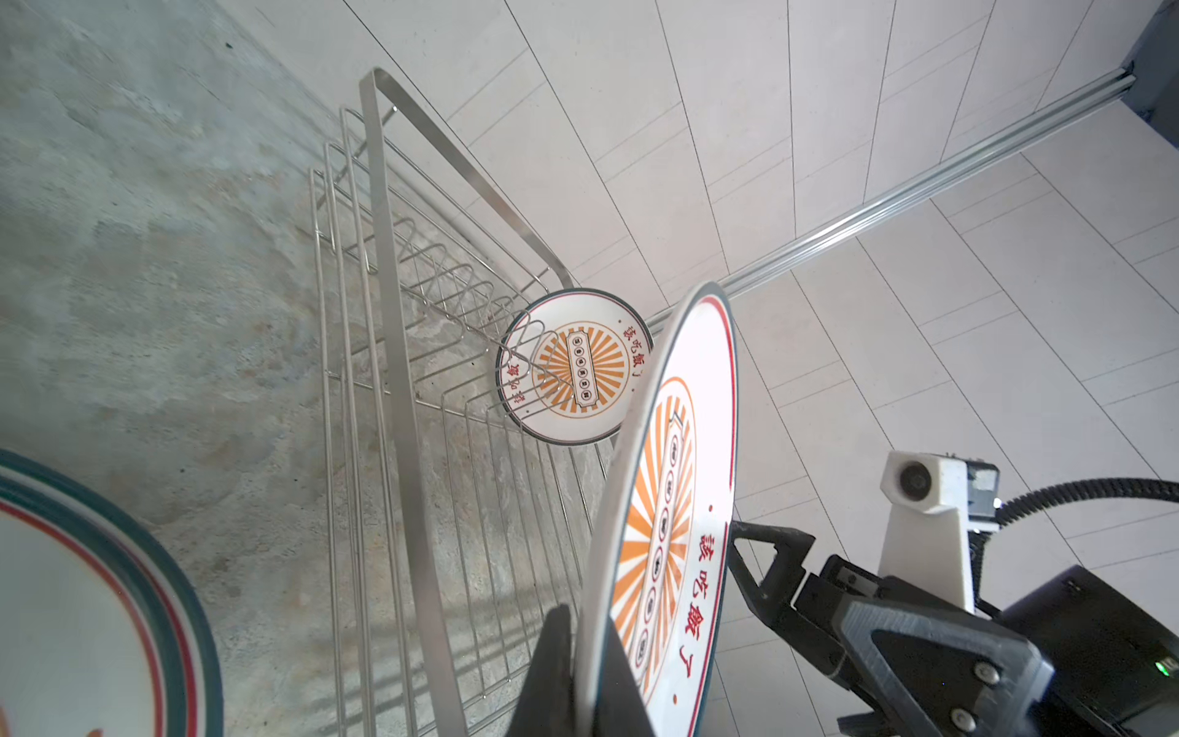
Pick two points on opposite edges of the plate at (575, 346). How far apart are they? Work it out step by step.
True size ≈ 17.8 cm
Opposite edges: (537, 437), (602, 291)
Size in the image = sqrt((602 - 537)^2 + (437 - 291)^2) = 160 px
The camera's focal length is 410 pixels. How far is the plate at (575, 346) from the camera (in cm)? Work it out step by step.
Distance = focal length * true size / size in the image = 410 * 17.8 / 160 = 45.6 cm
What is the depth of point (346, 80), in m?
0.427
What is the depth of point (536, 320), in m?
0.491
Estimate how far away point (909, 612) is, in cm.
18.4
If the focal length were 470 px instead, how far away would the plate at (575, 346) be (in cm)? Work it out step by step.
Distance = focal length * true size / size in the image = 470 * 17.8 / 160 = 52.3 cm
